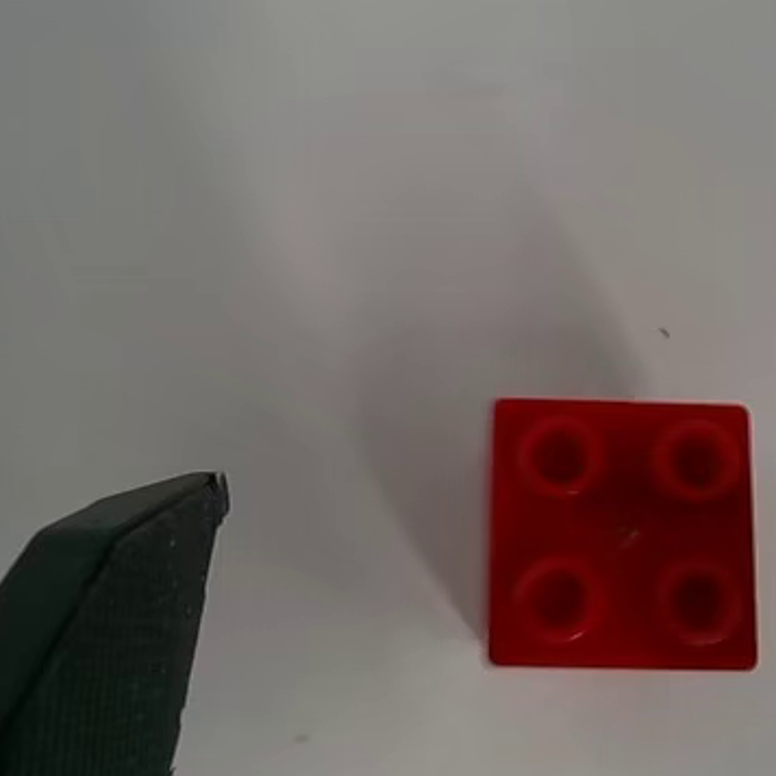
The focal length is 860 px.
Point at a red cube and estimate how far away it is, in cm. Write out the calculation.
Position in the image: (624, 531)
Opposite edges: (621, 669), (624, 401)
Apparent size = sqrt((624 - 621)^2 + (669 - 401)^2) = 268 px
Real size: about 3.3 cm
Distance = focal length * real size / apparent size = 860 * 3.3 / 268 = 10.6 cm
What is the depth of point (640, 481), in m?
0.105
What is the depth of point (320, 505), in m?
0.126
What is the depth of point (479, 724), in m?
0.116
